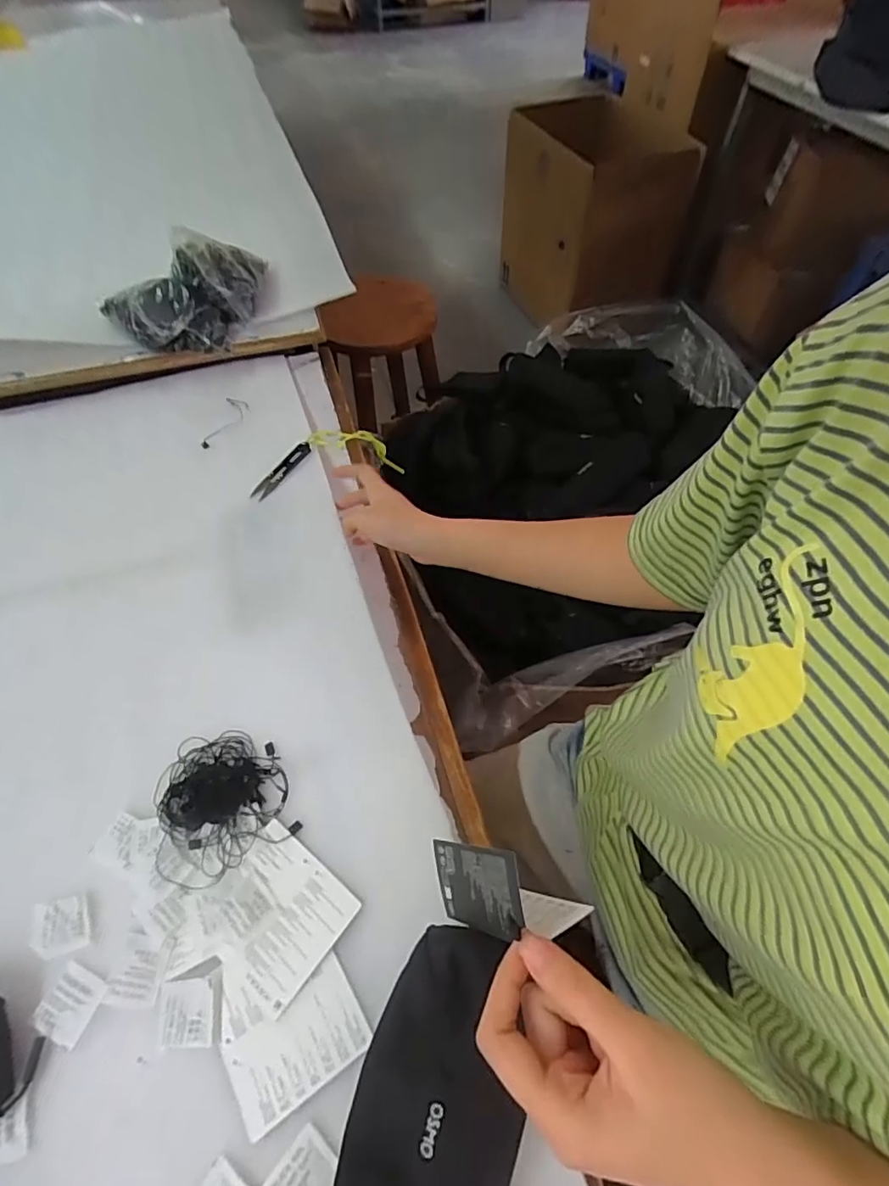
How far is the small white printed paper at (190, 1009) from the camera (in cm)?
37.5
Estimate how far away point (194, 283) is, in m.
0.69
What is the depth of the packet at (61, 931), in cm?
40.0
